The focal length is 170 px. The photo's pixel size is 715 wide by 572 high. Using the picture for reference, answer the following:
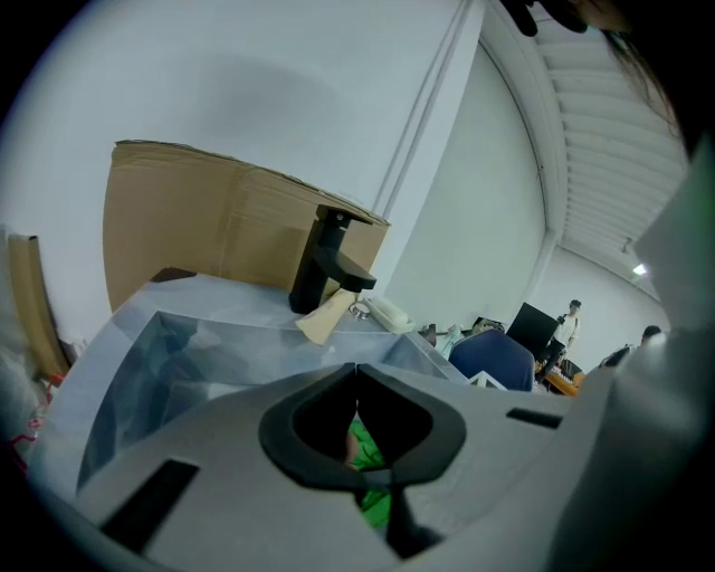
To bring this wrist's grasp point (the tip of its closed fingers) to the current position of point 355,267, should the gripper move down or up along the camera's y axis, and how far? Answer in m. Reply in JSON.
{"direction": "up", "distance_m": 0.069}

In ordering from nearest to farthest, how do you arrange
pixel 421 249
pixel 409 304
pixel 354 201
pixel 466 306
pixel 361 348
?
pixel 361 348, pixel 354 201, pixel 421 249, pixel 409 304, pixel 466 306

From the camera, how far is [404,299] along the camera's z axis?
84.3cm

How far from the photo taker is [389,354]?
0.351 m

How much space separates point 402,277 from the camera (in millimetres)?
767

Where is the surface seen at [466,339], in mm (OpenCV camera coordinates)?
(563, 296, 751)

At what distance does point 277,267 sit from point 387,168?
33.8 cm

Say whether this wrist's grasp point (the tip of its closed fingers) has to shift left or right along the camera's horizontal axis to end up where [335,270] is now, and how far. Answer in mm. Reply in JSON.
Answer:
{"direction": "left", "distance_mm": 29}

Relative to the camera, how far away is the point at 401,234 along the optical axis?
1.385 ft

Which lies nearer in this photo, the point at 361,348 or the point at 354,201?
the point at 361,348

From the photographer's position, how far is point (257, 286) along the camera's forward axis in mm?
288

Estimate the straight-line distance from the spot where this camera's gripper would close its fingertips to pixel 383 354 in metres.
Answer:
0.257

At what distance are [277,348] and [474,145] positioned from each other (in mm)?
1160

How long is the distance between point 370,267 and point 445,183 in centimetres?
60.2

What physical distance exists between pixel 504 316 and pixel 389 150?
3.294 meters

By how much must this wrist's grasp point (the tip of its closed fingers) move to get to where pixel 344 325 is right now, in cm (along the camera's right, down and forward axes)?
(-2.9, 2.3, 17.4)

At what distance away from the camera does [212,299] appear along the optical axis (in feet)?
0.648

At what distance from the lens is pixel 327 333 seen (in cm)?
23.1

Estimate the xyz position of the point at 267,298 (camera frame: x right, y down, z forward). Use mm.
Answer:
(-151, 29, 265)

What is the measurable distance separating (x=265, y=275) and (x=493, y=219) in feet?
4.539

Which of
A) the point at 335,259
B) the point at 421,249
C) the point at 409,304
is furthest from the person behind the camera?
the point at 409,304

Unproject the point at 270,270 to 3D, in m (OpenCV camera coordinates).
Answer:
(-0.167, -0.021, 0.306)

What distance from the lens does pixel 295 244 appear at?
1.012 feet

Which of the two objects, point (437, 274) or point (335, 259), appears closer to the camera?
point (335, 259)

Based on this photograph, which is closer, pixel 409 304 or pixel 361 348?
pixel 361 348

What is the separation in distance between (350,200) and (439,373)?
1.281 ft

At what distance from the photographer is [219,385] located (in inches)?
7.84
